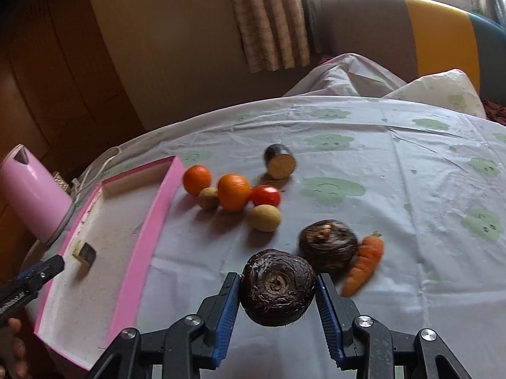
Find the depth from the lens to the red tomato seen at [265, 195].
21.6 centimeters
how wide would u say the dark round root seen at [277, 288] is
3.8 centimeters
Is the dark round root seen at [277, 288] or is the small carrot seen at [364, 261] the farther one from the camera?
The small carrot
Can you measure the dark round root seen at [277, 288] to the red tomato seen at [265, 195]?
12.3 centimeters
